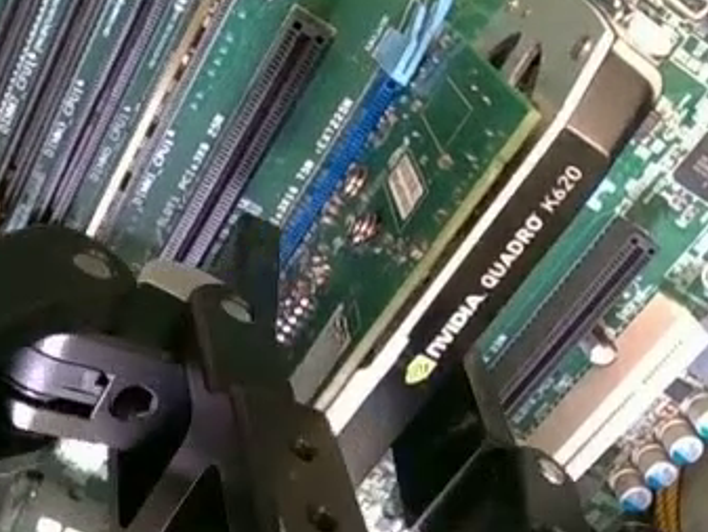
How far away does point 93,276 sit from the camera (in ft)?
0.34

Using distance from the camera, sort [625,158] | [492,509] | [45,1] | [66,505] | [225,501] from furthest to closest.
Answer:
[66,505]
[625,158]
[45,1]
[492,509]
[225,501]

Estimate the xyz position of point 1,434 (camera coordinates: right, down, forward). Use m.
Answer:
(-0.041, 0.019, 0.093)

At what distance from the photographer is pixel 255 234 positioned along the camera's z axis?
0.14 m

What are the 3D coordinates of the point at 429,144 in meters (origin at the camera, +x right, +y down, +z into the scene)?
(0.012, -0.019, 0.133)

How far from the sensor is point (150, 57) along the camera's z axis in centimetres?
16.2

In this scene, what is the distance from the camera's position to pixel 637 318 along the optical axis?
7.50 inches

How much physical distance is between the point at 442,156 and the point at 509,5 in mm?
32

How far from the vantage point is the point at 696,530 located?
0.20 metres

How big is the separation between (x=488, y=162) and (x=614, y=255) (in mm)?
81

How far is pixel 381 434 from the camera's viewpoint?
121 millimetres

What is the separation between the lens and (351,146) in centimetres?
16.9

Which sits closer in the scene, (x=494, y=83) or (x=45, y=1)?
(x=494, y=83)

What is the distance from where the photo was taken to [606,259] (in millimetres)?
184

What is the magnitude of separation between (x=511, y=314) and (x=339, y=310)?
0.246ft

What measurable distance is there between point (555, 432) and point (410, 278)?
0.10 metres

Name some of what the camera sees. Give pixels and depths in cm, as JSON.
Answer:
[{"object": "gpu", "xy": [524, 198], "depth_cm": 10.8}]

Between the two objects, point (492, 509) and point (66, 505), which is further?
point (66, 505)
